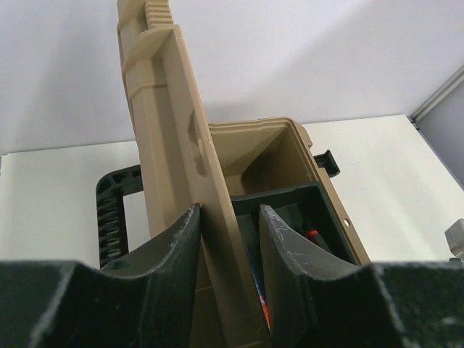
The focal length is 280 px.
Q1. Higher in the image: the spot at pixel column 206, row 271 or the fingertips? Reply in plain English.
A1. The fingertips are higher in the image.

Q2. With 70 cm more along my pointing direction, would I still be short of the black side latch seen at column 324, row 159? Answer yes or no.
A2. no

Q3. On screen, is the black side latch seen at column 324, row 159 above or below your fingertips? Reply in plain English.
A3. The black side latch seen at column 324, row 159 appears above the fingertips in the picture.

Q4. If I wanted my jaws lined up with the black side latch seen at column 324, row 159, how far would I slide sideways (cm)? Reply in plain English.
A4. Best guess: 17.7 cm right.

